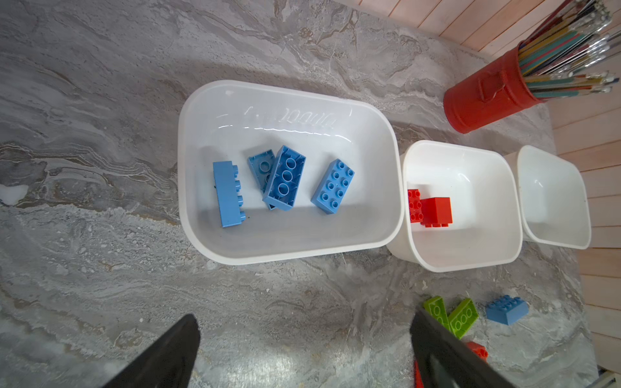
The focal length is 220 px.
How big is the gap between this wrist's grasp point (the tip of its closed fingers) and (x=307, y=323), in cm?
19.6

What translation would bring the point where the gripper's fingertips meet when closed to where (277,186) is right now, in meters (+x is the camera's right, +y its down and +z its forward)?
(-0.029, -0.063, 0.143)

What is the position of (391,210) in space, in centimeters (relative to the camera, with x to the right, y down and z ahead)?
(10.9, 1.3, 27.0)

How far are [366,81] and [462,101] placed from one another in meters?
0.18

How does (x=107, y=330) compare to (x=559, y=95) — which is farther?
(x=559, y=95)

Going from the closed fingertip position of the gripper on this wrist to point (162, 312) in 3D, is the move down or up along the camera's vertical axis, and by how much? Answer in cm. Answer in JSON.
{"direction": "down", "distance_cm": 5.6}

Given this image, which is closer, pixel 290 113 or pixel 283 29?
pixel 290 113

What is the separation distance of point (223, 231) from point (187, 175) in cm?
7.6

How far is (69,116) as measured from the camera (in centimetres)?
21.1

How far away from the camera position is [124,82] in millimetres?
232

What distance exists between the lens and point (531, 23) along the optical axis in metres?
0.44

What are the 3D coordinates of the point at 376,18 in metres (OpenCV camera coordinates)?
(0.130, -0.304, 0.390)

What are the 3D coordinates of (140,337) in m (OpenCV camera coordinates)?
(-0.157, 0.124, 0.207)

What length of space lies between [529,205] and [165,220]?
684 millimetres

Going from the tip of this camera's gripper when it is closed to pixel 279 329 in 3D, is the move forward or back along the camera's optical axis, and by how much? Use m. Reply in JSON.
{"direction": "forward", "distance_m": 0.159}

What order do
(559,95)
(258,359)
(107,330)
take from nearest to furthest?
(107,330), (258,359), (559,95)

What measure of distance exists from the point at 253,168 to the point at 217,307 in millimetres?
148

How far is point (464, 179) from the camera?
39.6 centimetres

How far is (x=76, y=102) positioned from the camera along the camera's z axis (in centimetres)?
21.5

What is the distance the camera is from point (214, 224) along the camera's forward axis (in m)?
0.24

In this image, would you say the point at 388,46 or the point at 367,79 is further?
the point at 388,46

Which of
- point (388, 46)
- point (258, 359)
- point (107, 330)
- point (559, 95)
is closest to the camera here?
point (107, 330)

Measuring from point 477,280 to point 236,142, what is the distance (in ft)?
1.50

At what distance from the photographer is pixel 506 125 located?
1.595 ft

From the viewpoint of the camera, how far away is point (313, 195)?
0.955ft

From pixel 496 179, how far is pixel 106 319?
1.785ft

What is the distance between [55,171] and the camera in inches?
7.95
